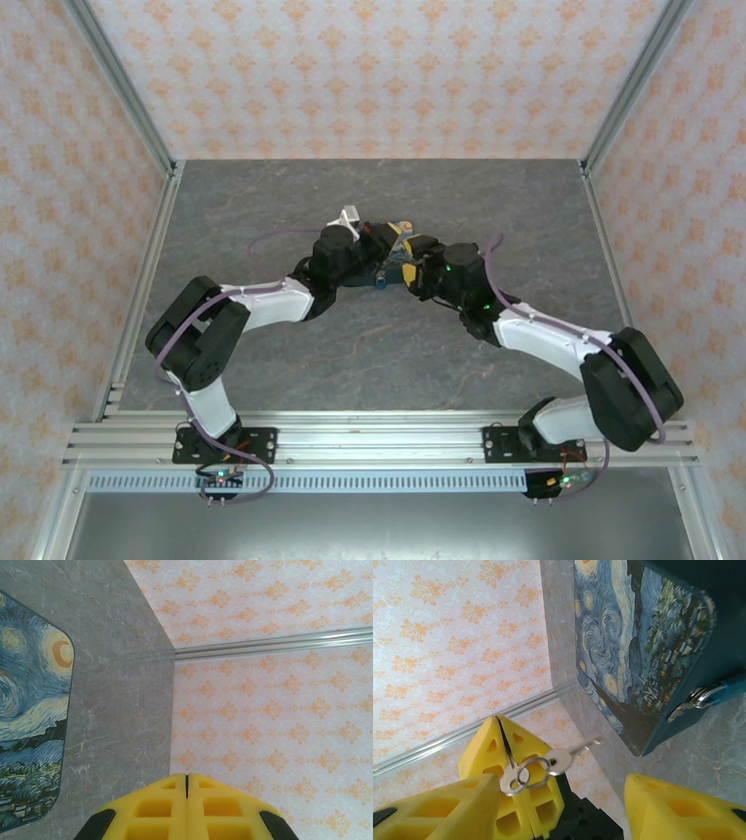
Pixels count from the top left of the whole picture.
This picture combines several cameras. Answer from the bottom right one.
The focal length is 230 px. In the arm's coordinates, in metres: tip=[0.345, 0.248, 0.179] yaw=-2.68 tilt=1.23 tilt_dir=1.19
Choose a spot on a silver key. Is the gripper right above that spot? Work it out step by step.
Silver key: at (511, 776)
Where the gripper would land: (725, 701)
Gap right in the picture ~ -0.014 m
Gap up in the picture ~ -0.015 m
Picture right, in the arm's axes = (cos(yaw), sin(yaw)) = (cos(-2.68), sin(-2.68)) = (-0.895, -0.445)
Picture up, in the arm's axes = (-sin(yaw), cos(yaw)) = (0.445, -0.895)
Move = gap right * picture right + gap up * picture up = -0.014 * (-0.895, -0.445) + (-0.015) * (0.445, -0.895) = (0.006, 0.020) m
Target = tip + move = (0.345, 0.248) + (0.006, 0.020) = (0.351, 0.268) m
Distance to move = sqrt(0.006**2 + 0.020**2) = 0.021 m
Lined up (within 0.02 m)? 0.021 >= 0.02, so no
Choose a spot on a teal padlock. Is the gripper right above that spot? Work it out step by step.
Teal padlock: at (730, 684)
Where the gripper would land: (725, 701)
Gap right in the picture ~ -0.011 m, after correcting for the viewing angle (in raw pixels, the point is right of the landing spot)
Gap up in the picture ~ -0.043 m, after correcting for the viewing angle (in raw pixels, the point is above the landing spot)
Picture right, in the arm's axes = (cos(yaw), sin(yaw)) = (cos(-2.68), sin(-2.68)) = (-0.895, -0.445)
Picture up, in the arm's axes = (-sin(yaw), cos(yaw)) = (0.445, -0.895)
Move = gap right * picture right + gap up * picture up = -0.011 * (-0.895, -0.445) + (-0.043) * (0.445, -0.895) = (-0.009, 0.043) m
Target = tip + move = (0.345, 0.248) + (-0.009, 0.043) = (0.336, 0.291) m
Distance to move = sqrt((-0.009)**2 + 0.043**2) = 0.044 m
Lined up (within 0.02 m)? 0.044 >= 0.02, so no
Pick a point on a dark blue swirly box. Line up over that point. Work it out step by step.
Dark blue swirly box: at (635, 642)
Where the gripper would land: (725, 701)
Gap right in the picture ~ -0.062 m
Gap up in the picture ~ -0.024 m, after correcting for the viewing angle (in raw pixels, the point is above the landing spot)
Picture right, in the arm's axes = (cos(yaw), sin(yaw)) = (cos(-2.68), sin(-2.68)) = (-0.895, -0.445)
Picture up, in the arm's axes = (-sin(yaw), cos(yaw)) = (0.445, -0.895)
Move = gap right * picture right + gap up * picture up = -0.062 * (-0.895, -0.445) + (-0.024) * (0.445, -0.895) = (0.045, 0.049) m
Target = tip + move = (0.345, 0.248) + (0.045, 0.049) = (0.390, 0.297) m
Distance to move = sqrt(0.045**2 + 0.049**2) = 0.067 m
Lined up before the move (within 0.02 m)? 0.067 >= 0.02, so no
